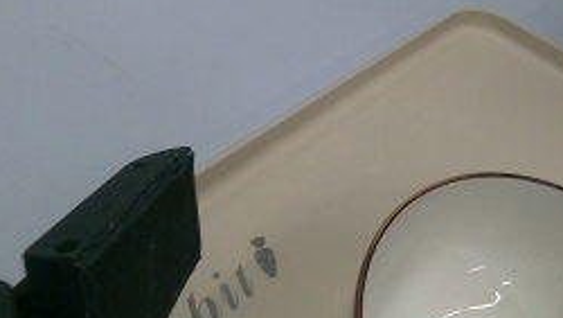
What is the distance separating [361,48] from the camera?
317mm

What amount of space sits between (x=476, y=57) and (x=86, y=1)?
0.26 meters

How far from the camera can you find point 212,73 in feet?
0.95

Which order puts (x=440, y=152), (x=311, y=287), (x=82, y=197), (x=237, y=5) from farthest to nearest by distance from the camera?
(x=237, y=5) > (x=440, y=152) > (x=82, y=197) > (x=311, y=287)

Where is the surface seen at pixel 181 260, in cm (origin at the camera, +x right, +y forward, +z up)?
(-1.7, 8.8, -1.7)

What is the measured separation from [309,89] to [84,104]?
12.0cm

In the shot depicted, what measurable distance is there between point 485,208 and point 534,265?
1.20 inches

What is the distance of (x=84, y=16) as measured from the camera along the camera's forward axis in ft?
1.02

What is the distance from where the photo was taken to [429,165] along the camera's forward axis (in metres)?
0.25

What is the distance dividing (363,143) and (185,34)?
0.13 metres

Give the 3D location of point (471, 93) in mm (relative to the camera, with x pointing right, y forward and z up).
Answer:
(120, 295, 41)

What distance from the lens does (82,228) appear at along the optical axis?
0.228 ft

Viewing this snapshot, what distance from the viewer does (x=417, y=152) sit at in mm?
260

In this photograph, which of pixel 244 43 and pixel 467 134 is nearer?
pixel 467 134

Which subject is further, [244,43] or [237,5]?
[237,5]

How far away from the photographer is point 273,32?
1.053 ft

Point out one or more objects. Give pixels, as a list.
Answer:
- bowl [483, 307]

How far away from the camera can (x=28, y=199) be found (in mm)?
228
